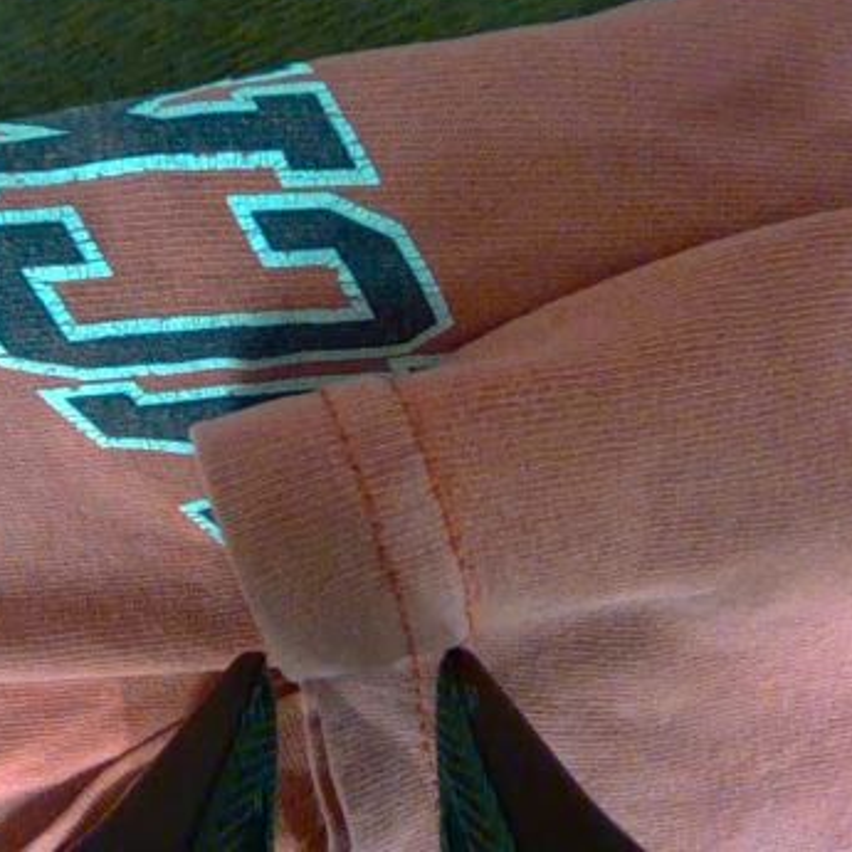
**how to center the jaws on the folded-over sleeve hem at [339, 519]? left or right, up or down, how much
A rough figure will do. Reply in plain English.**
Before approaching the folded-over sleeve hem at [339, 519], the arm must first move 2 mm to the left and 26 mm up.

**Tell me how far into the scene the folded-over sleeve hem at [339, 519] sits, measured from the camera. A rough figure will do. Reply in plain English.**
Looking through the camera, the folded-over sleeve hem at [339, 519] is about 82 mm away.

